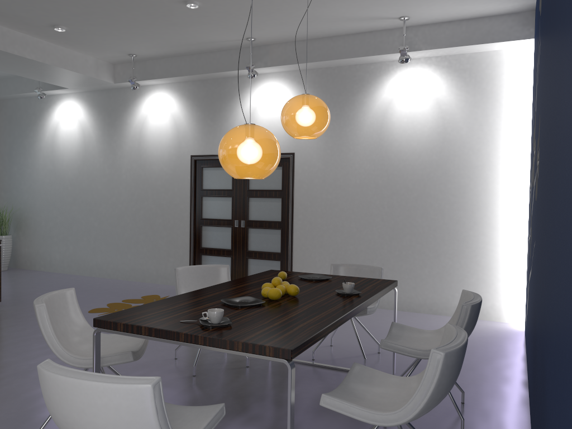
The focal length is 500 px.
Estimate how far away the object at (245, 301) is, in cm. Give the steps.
Endpoints: (224, 304), (262, 300)
Physical size ≈ 23.0 cm
Size in pixels = sqrt((262 - 224)^2 + (304 - 300)^2) = 38 px
Distance from the camera = focal length * physical size / size in pixels = 500 * 23.0 / 38 = 302.6 cm
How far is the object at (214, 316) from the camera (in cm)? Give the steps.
Endpoints: (202, 314), (223, 314)
Physical size ≈ 10.7 cm
Size in pixels = 223 - 202 = 21 px
Distance from the camera = focal length * physical size / size in pixels = 500 * 10.7 / 21 = 254.8 cm
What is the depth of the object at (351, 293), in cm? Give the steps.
Endpoints: (336, 292), (361, 292)
Physical size ≈ 16.6 cm
Size in pixels = 361 - 336 = 25 px
Distance from the camera = focal length * physical size / size in pixels = 500 * 16.6 / 25 = 332.0 cm
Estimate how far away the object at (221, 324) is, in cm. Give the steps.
Endpoints: (199, 322), (231, 322)
Physical size ≈ 15.9 cm
Size in pixels = 231 - 199 = 32 px
Distance from the camera = focal length * physical size / size in pixels = 500 * 15.9 / 32 = 248.4 cm
